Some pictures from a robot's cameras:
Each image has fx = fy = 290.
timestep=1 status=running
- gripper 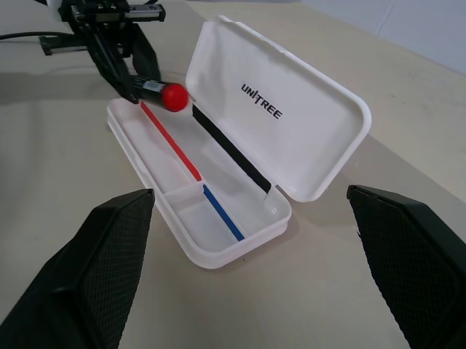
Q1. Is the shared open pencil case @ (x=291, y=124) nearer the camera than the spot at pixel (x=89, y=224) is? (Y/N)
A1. N

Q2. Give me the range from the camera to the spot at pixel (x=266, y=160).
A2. 263 mm

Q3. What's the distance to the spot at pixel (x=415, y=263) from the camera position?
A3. 67 mm

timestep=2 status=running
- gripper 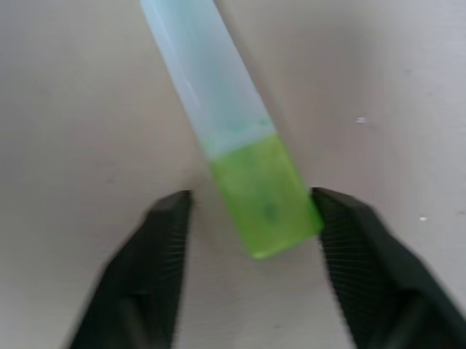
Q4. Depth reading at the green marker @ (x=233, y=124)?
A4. 99 mm

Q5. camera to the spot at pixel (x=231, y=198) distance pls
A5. 96 mm

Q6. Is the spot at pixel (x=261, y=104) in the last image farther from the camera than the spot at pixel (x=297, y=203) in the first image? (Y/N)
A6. N

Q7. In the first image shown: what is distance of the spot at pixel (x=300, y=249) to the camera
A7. 217 mm

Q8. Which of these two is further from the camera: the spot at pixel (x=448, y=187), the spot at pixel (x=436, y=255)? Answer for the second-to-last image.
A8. The spot at pixel (x=448, y=187)

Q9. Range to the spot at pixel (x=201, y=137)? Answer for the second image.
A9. 102 mm

